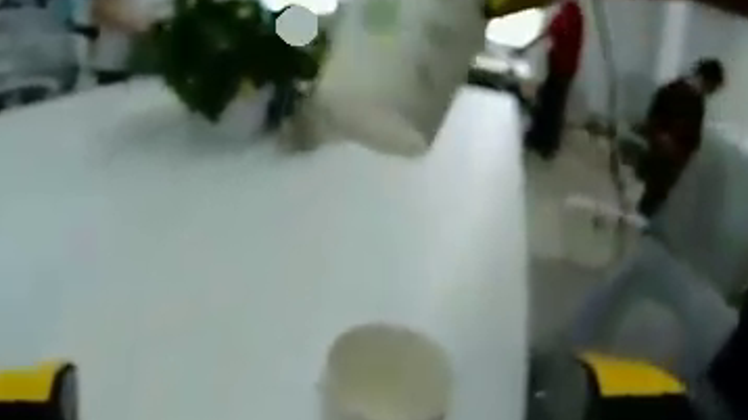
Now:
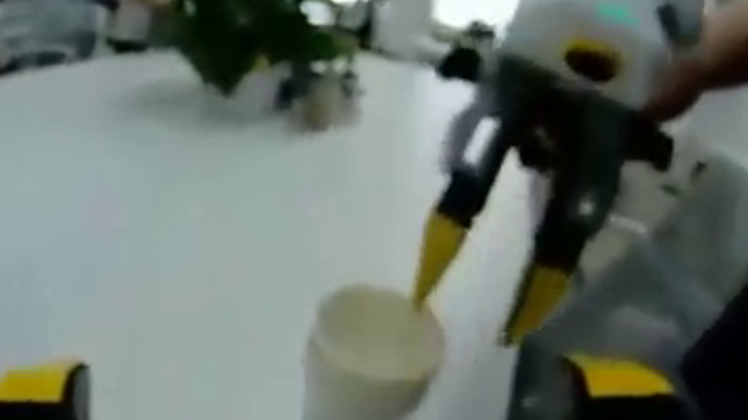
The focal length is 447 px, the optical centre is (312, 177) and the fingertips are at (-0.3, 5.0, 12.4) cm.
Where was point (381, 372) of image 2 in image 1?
[395, 417]
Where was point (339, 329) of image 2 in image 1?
[351, 374]
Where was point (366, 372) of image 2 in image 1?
[381, 418]
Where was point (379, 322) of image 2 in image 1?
[390, 360]
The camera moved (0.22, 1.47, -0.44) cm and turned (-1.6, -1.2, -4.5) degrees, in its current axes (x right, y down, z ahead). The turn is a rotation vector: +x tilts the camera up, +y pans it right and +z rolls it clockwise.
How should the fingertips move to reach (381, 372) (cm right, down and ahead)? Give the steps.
In image 1: (395, 417)
Lens distortion: too large to triangulate
Estimated depth ≈ 20.4 cm
Right of the camera ≈ 3.4 cm
Down from the camera ≈ 9.7 cm
From the fingertips = (right, down, depth) − fingertips = (3.4, 9.7, 20.4) − (-0.3, 5.0, 12.4) = (3.7, 4.7, 8.0) cm
Would the fingertips close on that exact spot? no
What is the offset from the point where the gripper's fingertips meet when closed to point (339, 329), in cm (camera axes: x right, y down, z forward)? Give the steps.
In image 1: (351, 374)
Lens distortion: too large to triangulate
Estimated depth ≈ 22.8 cm
Right of the camera ≈ 1.4 cm
Down from the camera ≈ 8.1 cm
From the fingertips = (right, down, depth) − fingertips = (1.4, 8.1, 22.8) − (-0.3, 5.0, 12.4) = (1.7, 3.1, 10.4) cm
Would the fingertips close on that exact spot? no
